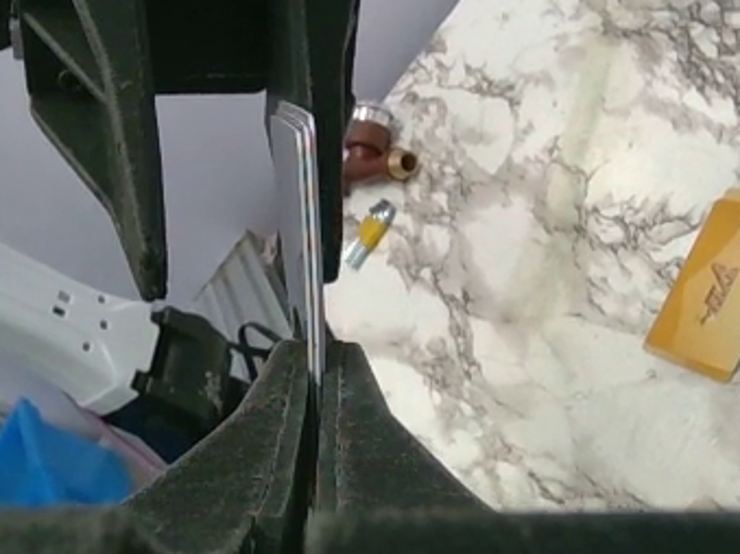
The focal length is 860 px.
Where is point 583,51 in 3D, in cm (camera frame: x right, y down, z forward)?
(15.0, -15.9, 59.7)

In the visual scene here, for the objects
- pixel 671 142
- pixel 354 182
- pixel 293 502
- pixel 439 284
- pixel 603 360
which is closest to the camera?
pixel 293 502

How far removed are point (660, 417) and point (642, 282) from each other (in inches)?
3.15

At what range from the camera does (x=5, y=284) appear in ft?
1.629

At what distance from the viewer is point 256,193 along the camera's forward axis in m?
0.864

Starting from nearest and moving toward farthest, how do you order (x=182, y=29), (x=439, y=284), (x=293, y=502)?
(x=293, y=502) → (x=182, y=29) → (x=439, y=284)

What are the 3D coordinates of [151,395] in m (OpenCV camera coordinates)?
(-0.137, 0.074, 0.539)

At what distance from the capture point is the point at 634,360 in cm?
44.7

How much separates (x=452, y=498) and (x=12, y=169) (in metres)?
0.785

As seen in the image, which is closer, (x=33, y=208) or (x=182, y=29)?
(x=182, y=29)

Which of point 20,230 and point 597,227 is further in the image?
point 20,230

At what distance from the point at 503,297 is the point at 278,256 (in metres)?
0.322

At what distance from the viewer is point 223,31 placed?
0.208 metres

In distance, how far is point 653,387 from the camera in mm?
431

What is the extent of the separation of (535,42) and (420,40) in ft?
0.686

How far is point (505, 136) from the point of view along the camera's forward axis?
622mm

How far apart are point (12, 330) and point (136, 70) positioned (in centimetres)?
39.0

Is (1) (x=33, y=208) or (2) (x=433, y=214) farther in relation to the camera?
(1) (x=33, y=208)

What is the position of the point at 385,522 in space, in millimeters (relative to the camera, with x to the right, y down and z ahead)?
(1, 10, 34)

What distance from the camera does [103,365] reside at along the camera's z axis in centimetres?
52.6

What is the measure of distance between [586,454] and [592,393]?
0.034 metres

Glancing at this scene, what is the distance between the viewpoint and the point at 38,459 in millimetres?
711

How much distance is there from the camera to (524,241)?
1.822 feet
